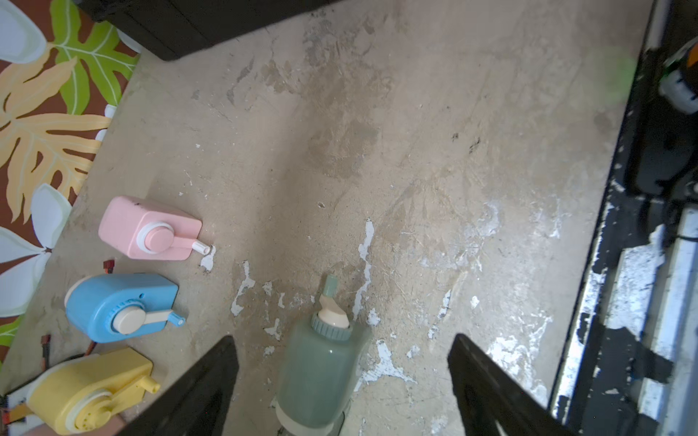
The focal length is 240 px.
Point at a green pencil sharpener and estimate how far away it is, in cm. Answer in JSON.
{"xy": [320, 369], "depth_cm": 17.4}
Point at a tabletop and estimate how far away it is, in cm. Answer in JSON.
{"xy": [435, 151], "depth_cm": 26.2}
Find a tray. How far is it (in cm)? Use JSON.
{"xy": [636, 283], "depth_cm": 19.5}
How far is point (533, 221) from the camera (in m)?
0.22
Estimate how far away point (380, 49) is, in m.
0.30
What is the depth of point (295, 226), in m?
0.29
